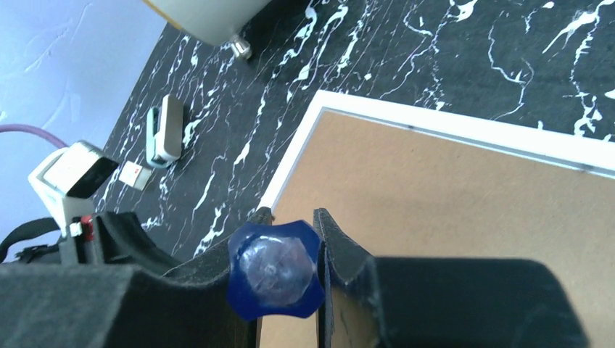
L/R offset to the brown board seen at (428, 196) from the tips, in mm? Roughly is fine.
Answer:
Right: 89 mm.
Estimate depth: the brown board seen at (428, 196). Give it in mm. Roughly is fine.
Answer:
211 mm.
